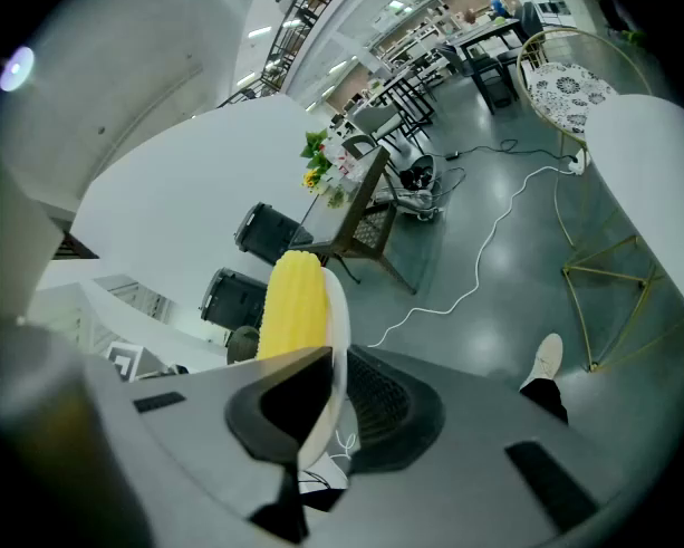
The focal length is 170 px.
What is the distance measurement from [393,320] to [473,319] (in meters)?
0.469

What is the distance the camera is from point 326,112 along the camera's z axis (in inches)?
156.80

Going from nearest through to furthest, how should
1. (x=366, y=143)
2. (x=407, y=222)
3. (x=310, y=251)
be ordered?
(x=310, y=251), (x=407, y=222), (x=366, y=143)

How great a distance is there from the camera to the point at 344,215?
640 mm

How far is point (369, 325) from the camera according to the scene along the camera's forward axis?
3.755 feet

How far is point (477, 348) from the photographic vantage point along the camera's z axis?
601mm

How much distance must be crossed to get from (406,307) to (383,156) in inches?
33.41

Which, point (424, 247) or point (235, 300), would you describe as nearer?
point (424, 247)

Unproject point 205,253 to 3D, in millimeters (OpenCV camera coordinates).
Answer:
(-1734, -245, 1808)

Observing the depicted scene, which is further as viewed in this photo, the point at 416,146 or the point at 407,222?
the point at 416,146

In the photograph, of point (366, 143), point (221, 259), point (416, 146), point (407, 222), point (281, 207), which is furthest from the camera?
point (281, 207)

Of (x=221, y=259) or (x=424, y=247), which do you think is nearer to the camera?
(x=424, y=247)

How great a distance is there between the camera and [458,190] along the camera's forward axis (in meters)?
0.998

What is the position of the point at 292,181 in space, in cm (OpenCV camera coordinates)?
(-78.3, -146.8, 241.8)

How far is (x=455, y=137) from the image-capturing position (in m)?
1.182

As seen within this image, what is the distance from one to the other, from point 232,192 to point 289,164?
3.389ft

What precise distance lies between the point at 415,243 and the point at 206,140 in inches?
118.57

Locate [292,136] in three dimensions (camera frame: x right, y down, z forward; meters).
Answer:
(-0.862, -2.385, 2.384)

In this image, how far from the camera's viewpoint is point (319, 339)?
11.6 cm

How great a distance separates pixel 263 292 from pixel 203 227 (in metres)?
1.215

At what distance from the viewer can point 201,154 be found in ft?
5.289

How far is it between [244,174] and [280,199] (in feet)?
2.048

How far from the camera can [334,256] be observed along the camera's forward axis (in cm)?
120.2
